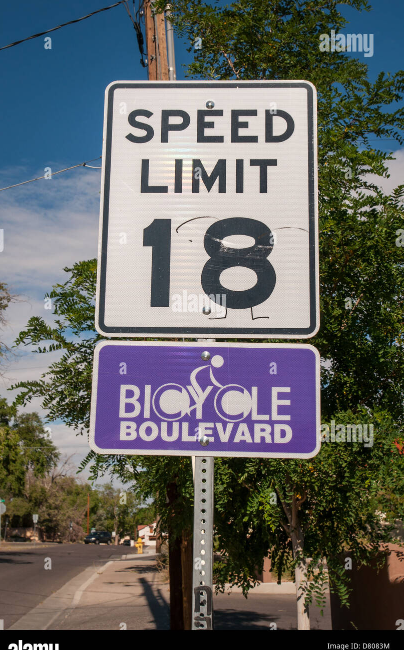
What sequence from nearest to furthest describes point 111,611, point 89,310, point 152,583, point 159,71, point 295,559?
point 295,559 → point 89,310 → point 159,71 → point 111,611 → point 152,583

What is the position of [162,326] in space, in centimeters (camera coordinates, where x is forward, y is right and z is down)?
(177, -12, 0)

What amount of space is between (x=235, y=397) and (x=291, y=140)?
0.84 metres

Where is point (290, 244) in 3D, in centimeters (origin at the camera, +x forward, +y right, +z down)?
(180, 26, -24)

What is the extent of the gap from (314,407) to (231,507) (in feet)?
8.56

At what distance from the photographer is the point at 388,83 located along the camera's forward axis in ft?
15.0

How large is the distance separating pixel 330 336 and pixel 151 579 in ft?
60.8

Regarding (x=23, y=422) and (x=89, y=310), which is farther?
(x=23, y=422)

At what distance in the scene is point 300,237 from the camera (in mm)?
1801

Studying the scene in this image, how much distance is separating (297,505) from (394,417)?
0.84 metres

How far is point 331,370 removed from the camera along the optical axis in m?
4.09

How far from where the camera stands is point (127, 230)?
1837 millimetres

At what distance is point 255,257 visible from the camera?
178cm

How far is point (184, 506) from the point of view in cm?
414

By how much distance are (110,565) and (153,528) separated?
2396cm

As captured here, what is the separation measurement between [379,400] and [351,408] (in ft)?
0.75

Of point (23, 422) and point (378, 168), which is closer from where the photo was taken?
point (378, 168)

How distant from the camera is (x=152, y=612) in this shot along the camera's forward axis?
12886mm

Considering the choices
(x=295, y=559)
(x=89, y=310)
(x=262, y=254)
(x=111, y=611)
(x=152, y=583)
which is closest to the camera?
(x=262, y=254)

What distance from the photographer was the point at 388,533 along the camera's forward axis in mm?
4071

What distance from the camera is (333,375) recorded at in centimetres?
401

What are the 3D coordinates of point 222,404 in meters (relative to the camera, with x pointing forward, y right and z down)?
(1.64, 0.06, 0.22)

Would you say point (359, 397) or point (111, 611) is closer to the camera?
point (359, 397)
